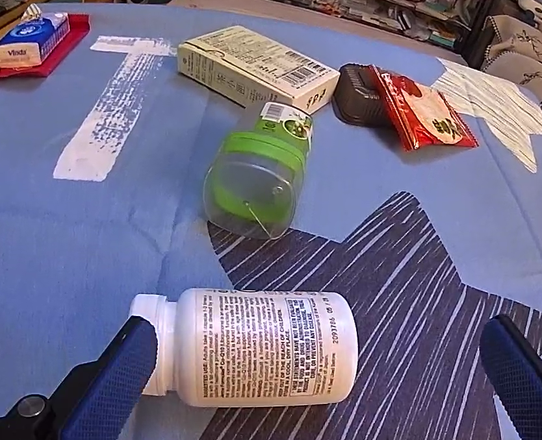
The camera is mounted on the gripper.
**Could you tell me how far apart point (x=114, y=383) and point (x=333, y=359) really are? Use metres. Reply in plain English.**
My estimate is 0.08 metres.

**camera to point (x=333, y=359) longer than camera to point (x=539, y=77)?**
no

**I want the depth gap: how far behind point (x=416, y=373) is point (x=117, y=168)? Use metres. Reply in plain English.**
Depth difference is 0.06 metres.

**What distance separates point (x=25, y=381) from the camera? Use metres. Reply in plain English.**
I'd estimate 0.15 metres.

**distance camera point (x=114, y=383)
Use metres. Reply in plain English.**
Around 0.09 metres.

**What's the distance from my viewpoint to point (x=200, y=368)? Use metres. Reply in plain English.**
It's roughly 0.13 metres from the lens.

